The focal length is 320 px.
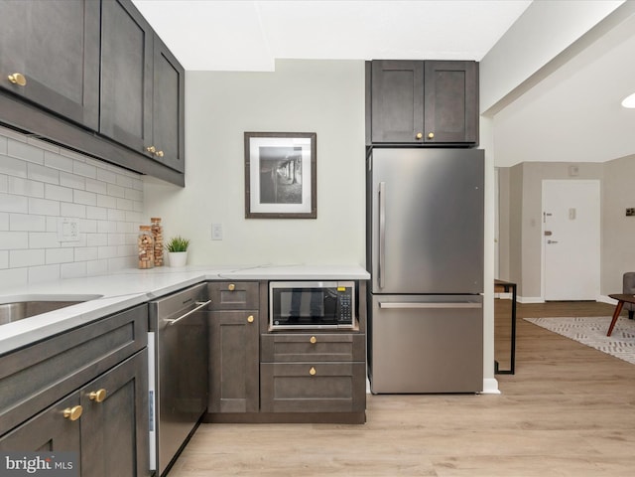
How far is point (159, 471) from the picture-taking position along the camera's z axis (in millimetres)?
1328

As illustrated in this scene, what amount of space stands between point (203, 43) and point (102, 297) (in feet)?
5.65

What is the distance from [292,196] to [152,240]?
1.05 m

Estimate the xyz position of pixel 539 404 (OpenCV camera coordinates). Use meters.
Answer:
(1.48, 1.11, 2.14)

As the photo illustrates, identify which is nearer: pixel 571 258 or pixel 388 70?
pixel 388 70

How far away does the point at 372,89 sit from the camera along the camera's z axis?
2381 millimetres

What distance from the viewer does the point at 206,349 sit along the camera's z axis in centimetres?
184

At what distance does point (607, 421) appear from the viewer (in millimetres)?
1948

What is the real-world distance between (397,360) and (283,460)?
99 centimetres

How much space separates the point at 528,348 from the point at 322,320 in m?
2.49

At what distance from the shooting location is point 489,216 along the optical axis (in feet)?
7.69

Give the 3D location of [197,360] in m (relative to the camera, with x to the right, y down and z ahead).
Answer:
(-0.64, 0.65, 1.71)

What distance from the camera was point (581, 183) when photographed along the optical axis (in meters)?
5.37

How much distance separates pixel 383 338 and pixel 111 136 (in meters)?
1.98

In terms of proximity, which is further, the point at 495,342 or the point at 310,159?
the point at 495,342

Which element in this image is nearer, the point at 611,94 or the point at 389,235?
the point at 389,235

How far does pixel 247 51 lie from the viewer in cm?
217

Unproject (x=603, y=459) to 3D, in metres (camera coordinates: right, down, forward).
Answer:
(1.45, 1.12, 1.63)

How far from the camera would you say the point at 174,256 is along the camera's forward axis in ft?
7.52

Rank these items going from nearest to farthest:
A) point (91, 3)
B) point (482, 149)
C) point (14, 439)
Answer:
point (14, 439)
point (91, 3)
point (482, 149)

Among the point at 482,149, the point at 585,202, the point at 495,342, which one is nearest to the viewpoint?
the point at 482,149

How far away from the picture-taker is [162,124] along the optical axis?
203 cm

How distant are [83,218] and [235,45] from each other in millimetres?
1423
